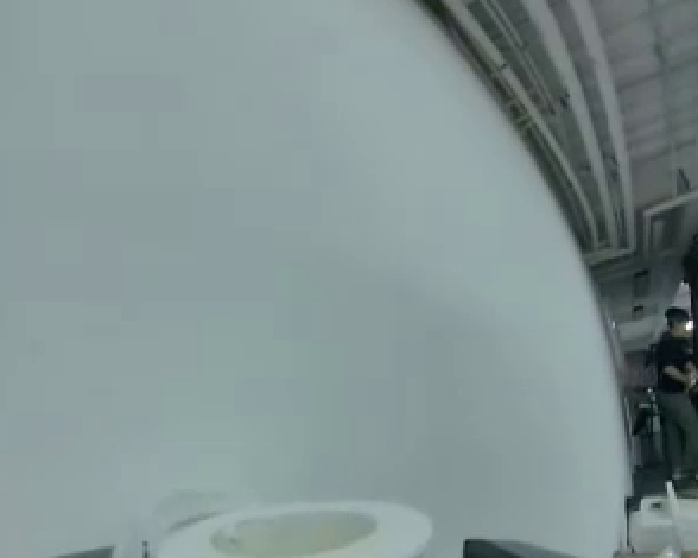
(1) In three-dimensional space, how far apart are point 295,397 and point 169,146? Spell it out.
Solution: Eleven centimetres
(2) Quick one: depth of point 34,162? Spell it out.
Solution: Nine centimetres
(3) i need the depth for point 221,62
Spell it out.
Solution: Eighteen centimetres
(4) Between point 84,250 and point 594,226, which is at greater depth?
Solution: Point 594,226
